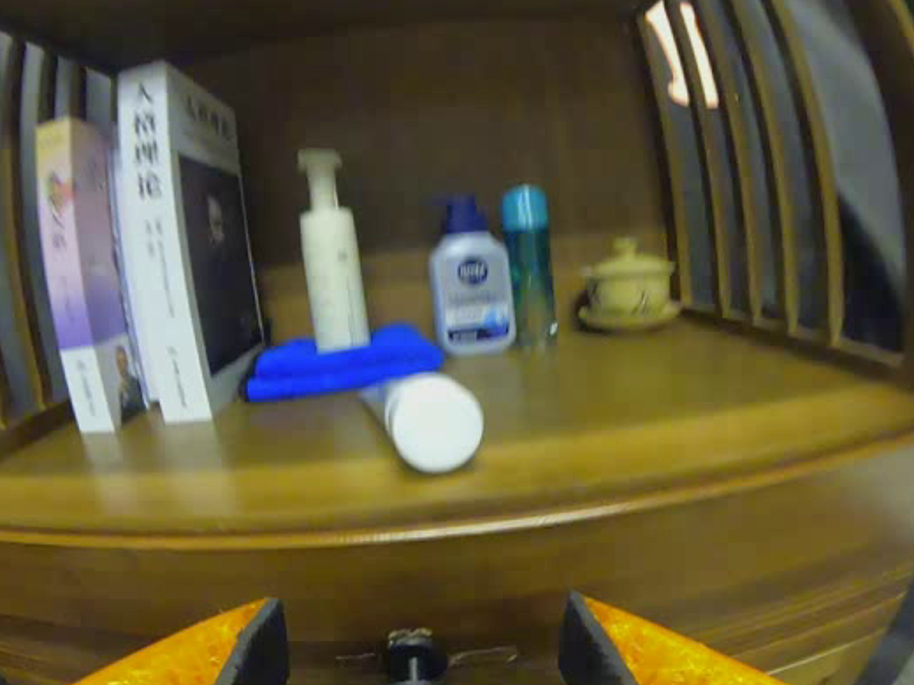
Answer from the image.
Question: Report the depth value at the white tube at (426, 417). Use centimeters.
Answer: Approx. 22.3 cm.

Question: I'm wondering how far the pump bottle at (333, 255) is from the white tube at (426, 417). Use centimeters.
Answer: Approx. 24.2 cm.

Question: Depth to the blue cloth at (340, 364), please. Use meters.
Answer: Approx. 0.384 m.

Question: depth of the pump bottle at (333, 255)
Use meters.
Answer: Approx. 0.418 m.

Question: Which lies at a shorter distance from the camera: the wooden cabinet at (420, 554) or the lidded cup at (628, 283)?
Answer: The wooden cabinet.

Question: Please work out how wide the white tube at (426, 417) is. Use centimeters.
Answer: Approx. 3.9 cm.

